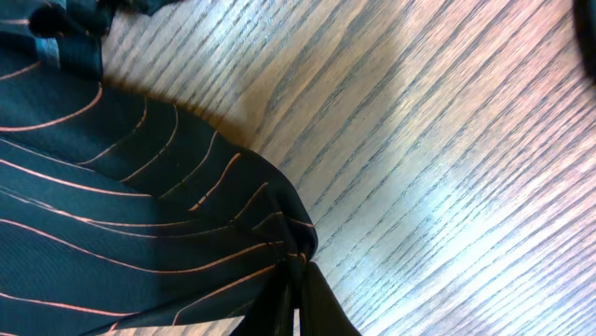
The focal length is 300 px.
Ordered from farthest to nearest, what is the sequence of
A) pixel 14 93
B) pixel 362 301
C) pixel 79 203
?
1. pixel 362 301
2. pixel 79 203
3. pixel 14 93

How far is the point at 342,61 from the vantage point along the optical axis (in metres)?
0.12

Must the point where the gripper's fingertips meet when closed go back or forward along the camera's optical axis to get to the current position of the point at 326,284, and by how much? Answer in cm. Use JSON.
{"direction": "back", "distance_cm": 1.9}

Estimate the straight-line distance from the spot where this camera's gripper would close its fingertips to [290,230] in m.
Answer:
0.04

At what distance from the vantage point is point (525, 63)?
12.2 cm

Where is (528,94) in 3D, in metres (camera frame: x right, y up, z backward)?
(0.098, 0.030, -0.126)

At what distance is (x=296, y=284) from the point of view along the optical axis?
0.261 feet

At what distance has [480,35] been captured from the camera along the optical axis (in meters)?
0.12

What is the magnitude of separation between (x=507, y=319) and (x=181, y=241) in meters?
0.18

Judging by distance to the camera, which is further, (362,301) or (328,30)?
(362,301)

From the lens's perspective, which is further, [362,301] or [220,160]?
[362,301]

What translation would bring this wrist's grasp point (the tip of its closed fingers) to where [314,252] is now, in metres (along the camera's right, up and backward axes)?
(0.009, -0.006, -0.049)

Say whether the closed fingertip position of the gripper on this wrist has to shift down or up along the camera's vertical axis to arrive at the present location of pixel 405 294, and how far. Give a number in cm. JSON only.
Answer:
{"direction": "down", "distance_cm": 3.2}

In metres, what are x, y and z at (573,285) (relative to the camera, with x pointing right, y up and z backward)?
(0.148, -0.063, -0.159)

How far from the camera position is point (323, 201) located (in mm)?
138

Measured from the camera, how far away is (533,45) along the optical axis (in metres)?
0.12

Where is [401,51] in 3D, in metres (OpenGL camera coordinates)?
(0.042, 0.045, -0.119)

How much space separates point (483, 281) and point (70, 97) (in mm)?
207

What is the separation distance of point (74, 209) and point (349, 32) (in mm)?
139

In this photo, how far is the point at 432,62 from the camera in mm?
120

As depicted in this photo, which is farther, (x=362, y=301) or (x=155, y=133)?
(x=362, y=301)

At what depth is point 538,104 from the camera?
0.417 ft

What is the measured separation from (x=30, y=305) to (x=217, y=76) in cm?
14.6

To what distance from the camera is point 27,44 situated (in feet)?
0.36

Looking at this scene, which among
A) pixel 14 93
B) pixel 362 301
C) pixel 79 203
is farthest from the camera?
pixel 362 301

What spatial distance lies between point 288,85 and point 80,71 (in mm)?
81

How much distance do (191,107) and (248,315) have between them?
0.09 m
